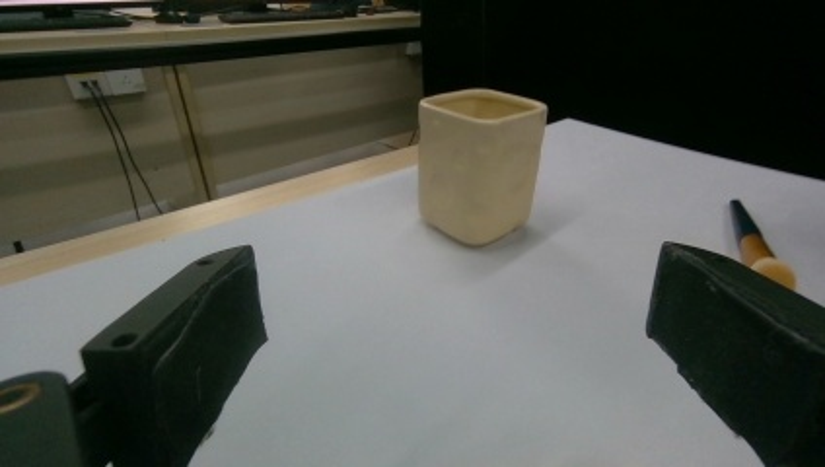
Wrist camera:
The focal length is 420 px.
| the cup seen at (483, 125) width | 9.6 cm. |
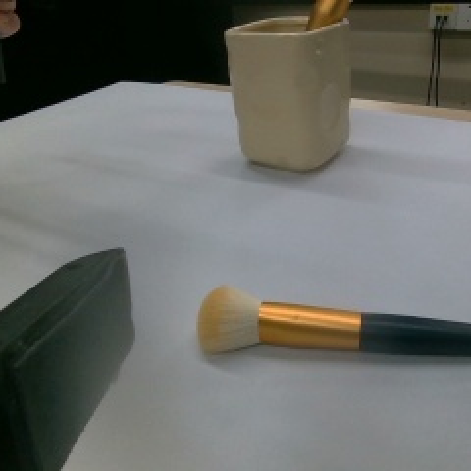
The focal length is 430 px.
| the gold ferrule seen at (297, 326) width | 1.8 cm. |
